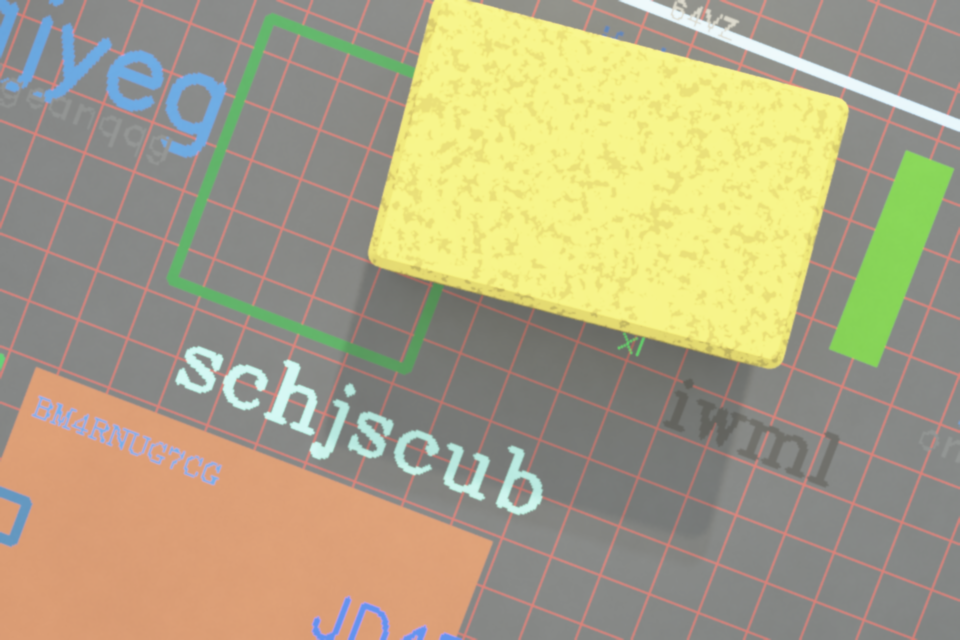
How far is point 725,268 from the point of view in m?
0.221

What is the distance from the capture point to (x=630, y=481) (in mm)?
256

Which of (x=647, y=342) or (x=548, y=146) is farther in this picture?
(x=647, y=342)

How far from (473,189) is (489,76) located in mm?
23

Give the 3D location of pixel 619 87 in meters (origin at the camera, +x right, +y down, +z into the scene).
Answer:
(0.028, -0.046, 0.221)

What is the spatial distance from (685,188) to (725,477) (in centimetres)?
7.3

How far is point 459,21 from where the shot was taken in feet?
0.724

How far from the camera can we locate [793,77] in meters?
0.254

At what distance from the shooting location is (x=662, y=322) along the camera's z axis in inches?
8.72

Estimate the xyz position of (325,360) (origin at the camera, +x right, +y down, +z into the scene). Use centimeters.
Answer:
(-3.6, 0.9, 25.5)

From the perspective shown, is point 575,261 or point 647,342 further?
point 647,342

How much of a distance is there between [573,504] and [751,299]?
0.218 ft

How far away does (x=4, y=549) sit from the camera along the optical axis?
256 mm

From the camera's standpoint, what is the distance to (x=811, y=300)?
255 millimetres

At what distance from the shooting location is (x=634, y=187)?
0.221m

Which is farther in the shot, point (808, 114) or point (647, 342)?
point (647, 342)

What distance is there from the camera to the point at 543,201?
0.725 feet

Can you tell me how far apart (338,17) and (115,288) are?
0.080m

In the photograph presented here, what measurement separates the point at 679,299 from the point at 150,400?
12.3 centimetres

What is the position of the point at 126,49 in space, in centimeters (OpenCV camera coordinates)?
(-8.1, -6.2, 25.4)

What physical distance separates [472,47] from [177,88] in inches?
2.98
